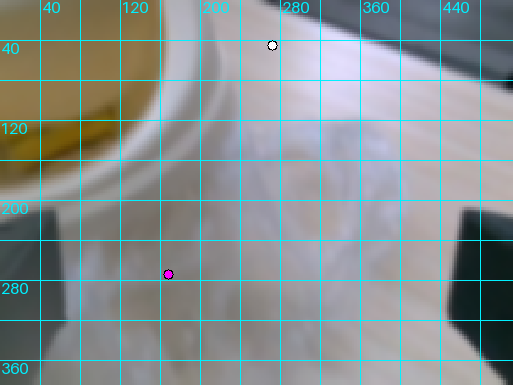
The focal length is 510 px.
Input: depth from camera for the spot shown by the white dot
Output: The spot shown by the white dot sits about 17.9 inches away.
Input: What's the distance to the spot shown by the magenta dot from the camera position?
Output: Close to 6.9 inches.
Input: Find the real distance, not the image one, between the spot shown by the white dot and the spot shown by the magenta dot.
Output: Estimated: 12.8 inches.
